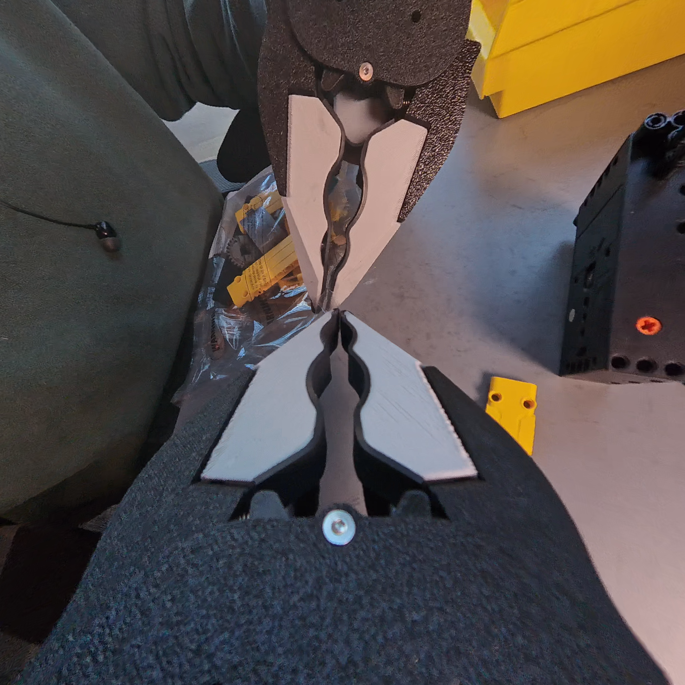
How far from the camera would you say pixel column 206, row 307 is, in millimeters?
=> I'd estimate 264 mm.
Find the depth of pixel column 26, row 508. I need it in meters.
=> The camera is 0.223 m from pixel column 26, row 508.
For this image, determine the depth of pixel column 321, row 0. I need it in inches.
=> Estimated at 4.3 in.
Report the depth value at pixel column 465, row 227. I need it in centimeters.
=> It's 22.0 cm away.
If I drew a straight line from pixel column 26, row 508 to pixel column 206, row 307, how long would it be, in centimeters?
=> I'd say 20.5 cm.
